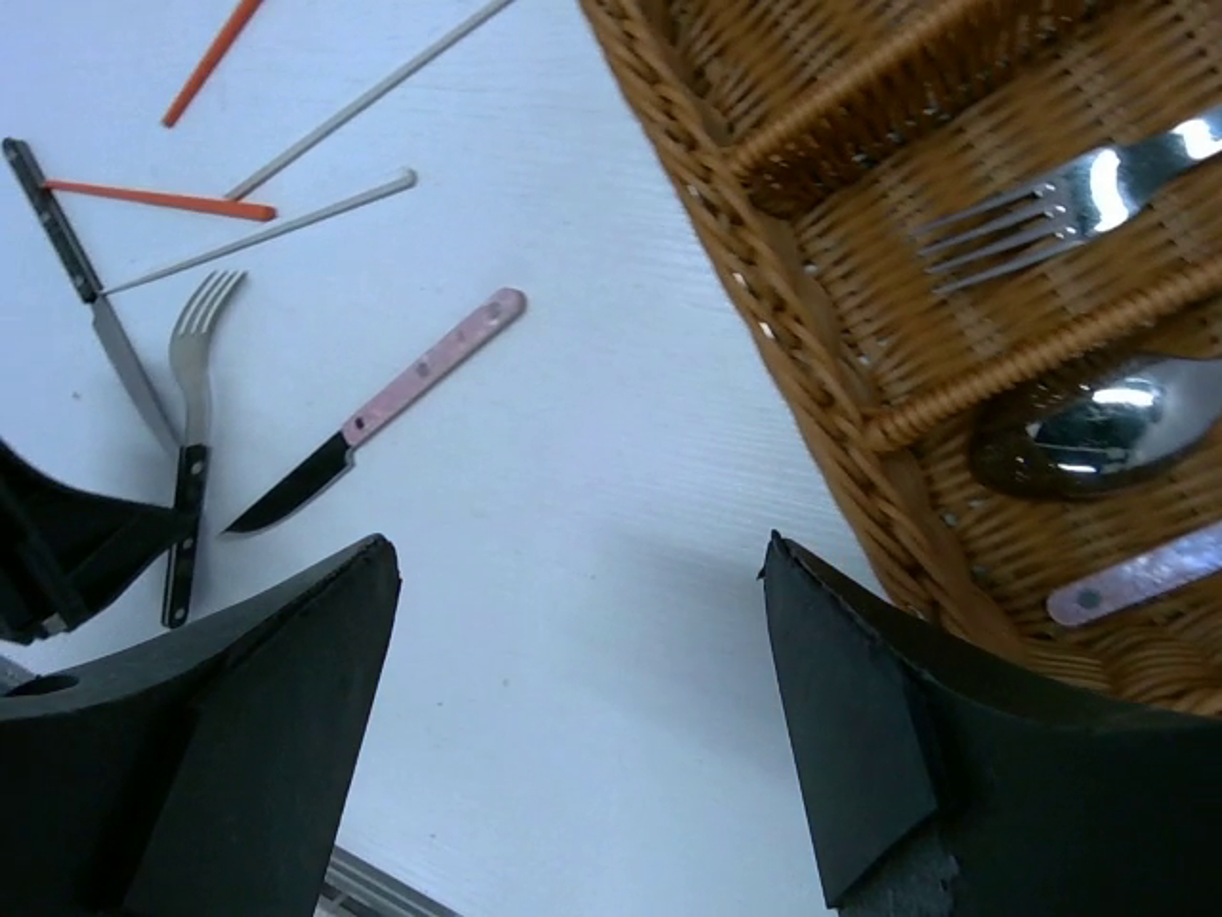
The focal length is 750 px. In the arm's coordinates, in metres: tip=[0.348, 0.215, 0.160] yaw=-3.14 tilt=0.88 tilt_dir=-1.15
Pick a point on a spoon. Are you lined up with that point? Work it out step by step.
Spoon: pixel (1089, 430)
Where the gripper would land if it went straight down: (765, 478)
Offset right in the image ≈ 0.101 m
Offset up in the image ≈ 0.023 m
Image right, in the arm's axes = (cos(yaw), sin(yaw)) = (cos(-3.14), sin(-3.14)) = (-1.000, -0.002)
Image up, in the arm's axes = (-sin(yaw), cos(yaw)) = (0.002, -1.000)
Move = offset right * image right + offset up * image up = 0.101 * (-1.000, -0.002) + 0.023 * (0.002, -1.000) = (-0.101, -0.023) m
Goal = tip + move = (0.348, 0.215) + (-0.101, -0.023) = (0.247, 0.192) m
Distance to move = sqrt((-0.101)^2 + (-0.023)^2) = 0.104 m
Lined up (within 0.02 m)? 0.104 >= 0.02, so no
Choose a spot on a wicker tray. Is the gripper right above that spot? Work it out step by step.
Wicker tray: pixel (764, 287)
Where the gripper would land if it went straight down: (765, 478)
Offset right in the image ≈ 0.013 m
Offset up in the image ≈ 0.062 m
Image right, in the arm's axes = (cos(yaw), sin(yaw)) = (cos(-3.14), sin(-3.14)) = (-1.000, -0.002)
Image up, in the arm's axes = (-sin(yaw), cos(yaw)) = (0.002, -1.000)
Move = offset right * image right + offset up * image up = 0.013 * (-1.000, -0.002) + 0.062 * (0.002, -1.000) = (-0.013, -0.062) m
Goal = tip + move = (0.348, 0.215) + (-0.013, -0.062) = (0.335, 0.153) m
Distance to move = sqrt((-0.013)^2 + (-0.062)^2) = 0.063 m
Lined up (within 0.02 m)? 0.063 >= 0.02, so no
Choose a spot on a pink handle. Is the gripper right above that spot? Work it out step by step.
Pink handle: pixel (1146, 574)
Where the gripper would land if it went straight down: (765, 478)
Offset right in the image ≈ 0.119 m
Offset up in the image ≈ -0.018 m
Image right, in the arm's axes = (cos(yaw), sin(yaw)) = (cos(-3.14), sin(-3.14)) = (-1.000, -0.002)
Image up, in the arm's axes = (-sin(yaw), cos(yaw)) = (0.002, -1.000)
Move = offset right * image right + offset up * image up = 0.119 * (-1.000, -0.002) + (-0.018) * (0.002, -1.000) = (-0.119, 0.018) m
Goal = tip + move = (0.348, 0.215) + (-0.119, 0.018) = (0.229, 0.233) m
Distance to move = sqrt((-0.119)^2 + 0.018^2) = 0.120 m
Lined up (within 0.02 m)? 0.120 >= 0.02, so no
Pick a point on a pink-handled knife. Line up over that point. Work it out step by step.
Pink-handled knife: pixel (409, 392)
Where the gripper would land if it went straight down: (765, 478)
Offset right in the image ≈ -0.162 m
Offset up in the image ≈ 0.030 m
Image right, in the arm's axes = (cos(yaw), sin(yaw)) = (cos(-3.14), sin(-3.14)) = (-1.000, -0.002)
Image up, in the arm's axes = (-sin(yaw), cos(yaw)) = (0.002, -1.000)
Move = offset right * image right + offset up * image up = -0.162 * (-1.000, -0.002) + 0.030 * (0.002, -1.000) = (0.162, -0.030) m
Goal = tip + move = (0.348, 0.215) + (0.162, -0.030) = (0.510, 0.185) m
Distance to move = sqrt(0.162^2 + (-0.030)^2) = 0.165 m
Lined up before the move (within 0.02 m)? 0.165 >= 0.02, so no
